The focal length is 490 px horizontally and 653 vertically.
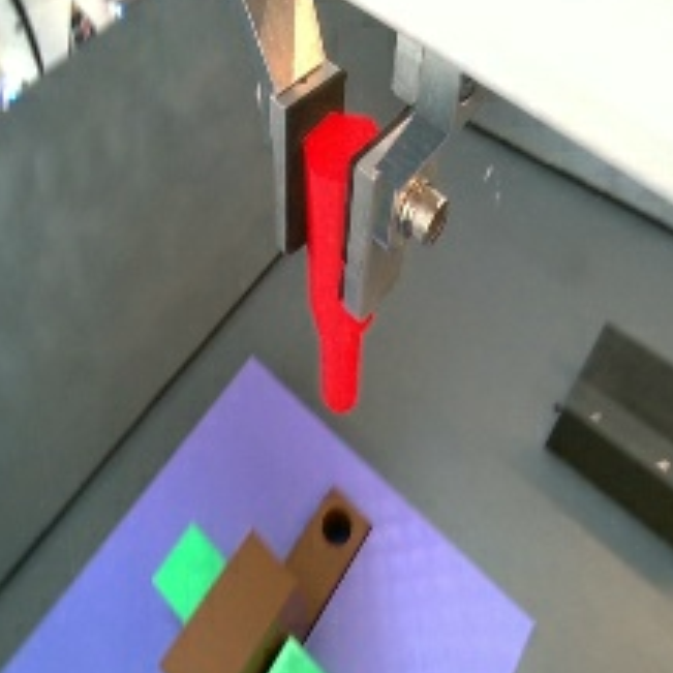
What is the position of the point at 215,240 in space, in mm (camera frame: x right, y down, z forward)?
(-112, -67, 445)

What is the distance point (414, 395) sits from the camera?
415 mm

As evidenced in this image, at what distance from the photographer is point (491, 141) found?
564 millimetres

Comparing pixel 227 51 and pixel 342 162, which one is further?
pixel 227 51

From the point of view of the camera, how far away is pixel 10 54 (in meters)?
0.502

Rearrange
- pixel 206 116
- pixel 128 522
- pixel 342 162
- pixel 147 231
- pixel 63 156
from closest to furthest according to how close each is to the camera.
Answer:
pixel 342 162, pixel 128 522, pixel 63 156, pixel 147 231, pixel 206 116

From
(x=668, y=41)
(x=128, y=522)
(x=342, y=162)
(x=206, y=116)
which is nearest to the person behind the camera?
(x=668, y=41)

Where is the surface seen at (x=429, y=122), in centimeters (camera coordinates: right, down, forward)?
(2.0, -3.5, 10.9)

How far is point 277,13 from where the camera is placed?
12.5 cm

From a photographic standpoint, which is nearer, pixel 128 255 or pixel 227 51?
pixel 128 255

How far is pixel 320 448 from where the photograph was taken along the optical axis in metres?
0.335

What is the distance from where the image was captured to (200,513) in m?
0.315

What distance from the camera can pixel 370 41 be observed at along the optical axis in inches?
21.73

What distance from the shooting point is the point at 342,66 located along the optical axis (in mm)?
529

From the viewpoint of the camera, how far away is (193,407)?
1.358 feet

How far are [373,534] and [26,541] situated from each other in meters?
0.266

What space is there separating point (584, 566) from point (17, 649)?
40.7 centimetres

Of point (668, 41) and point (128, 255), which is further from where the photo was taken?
point (128, 255)

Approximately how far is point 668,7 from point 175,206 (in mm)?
410

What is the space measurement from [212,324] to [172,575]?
8.89 inches

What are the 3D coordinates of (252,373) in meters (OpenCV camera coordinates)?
(-0.063, 0.021, 0.363)

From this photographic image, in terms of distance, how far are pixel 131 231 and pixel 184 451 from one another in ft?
0.519

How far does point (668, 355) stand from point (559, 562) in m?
0.182
